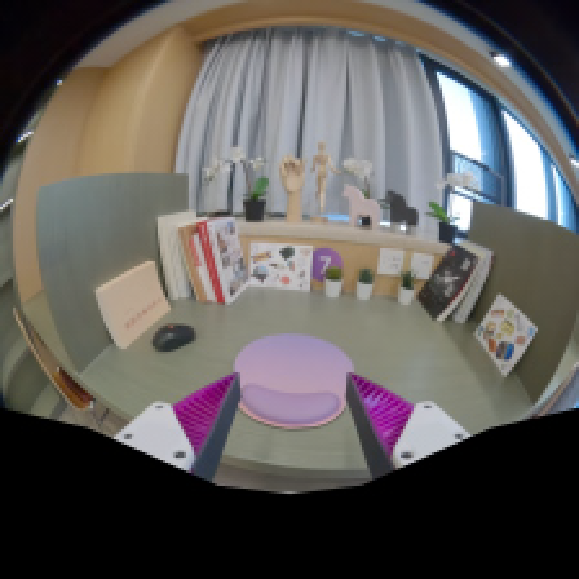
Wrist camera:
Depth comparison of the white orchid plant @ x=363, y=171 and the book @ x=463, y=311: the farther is the white orchid plant.
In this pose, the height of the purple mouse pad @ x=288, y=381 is 2 centimeters.
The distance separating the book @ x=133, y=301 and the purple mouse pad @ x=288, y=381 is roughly 42 centimeters.
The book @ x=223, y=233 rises 23 centimeters from the table.
